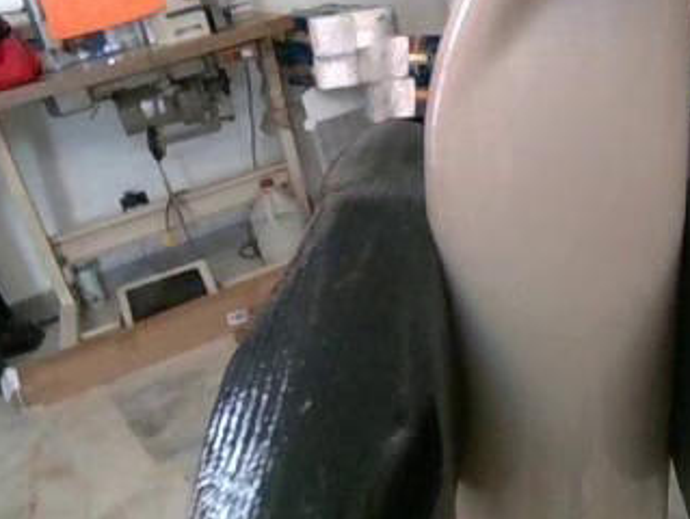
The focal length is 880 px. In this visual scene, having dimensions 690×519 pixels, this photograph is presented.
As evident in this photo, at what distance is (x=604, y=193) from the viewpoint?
0.063m

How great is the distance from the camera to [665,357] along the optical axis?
0.233 feet

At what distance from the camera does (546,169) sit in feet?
0.208

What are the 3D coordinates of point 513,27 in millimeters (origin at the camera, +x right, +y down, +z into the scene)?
(12, -16, 59)

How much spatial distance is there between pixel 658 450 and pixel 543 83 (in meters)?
0.037

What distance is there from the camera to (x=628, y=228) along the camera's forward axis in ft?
0.210

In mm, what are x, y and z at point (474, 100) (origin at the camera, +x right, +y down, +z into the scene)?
(10, -12, 63)

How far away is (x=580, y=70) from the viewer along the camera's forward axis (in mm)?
59

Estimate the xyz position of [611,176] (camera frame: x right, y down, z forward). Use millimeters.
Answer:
(20, -6, 62)

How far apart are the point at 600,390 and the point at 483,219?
0.061ft

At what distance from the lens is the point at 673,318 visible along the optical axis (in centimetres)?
6.9

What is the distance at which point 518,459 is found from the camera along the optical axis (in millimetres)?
76

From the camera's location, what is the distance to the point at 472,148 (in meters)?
0.064

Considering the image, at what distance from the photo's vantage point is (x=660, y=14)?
0.057 metres
